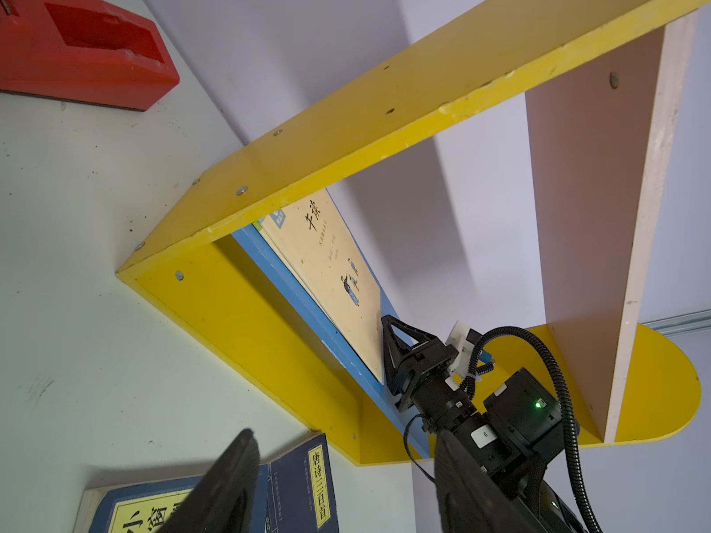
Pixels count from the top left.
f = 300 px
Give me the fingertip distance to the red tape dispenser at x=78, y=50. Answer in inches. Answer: 13.3
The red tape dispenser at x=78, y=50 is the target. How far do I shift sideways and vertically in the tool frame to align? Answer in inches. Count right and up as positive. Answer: -8.4, 5.1
